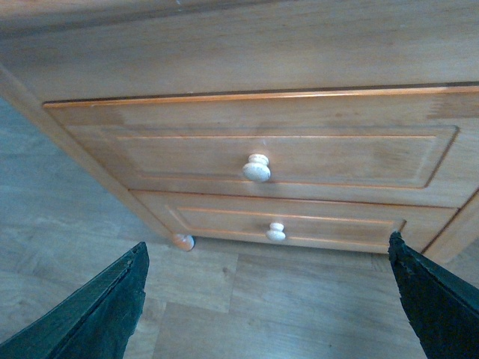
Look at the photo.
The drawer knob at pixel (257,171) is roughly 2.3 cm across.
The range from the camera to the drawer knob at pixel (257,171) is 26.5 cm.
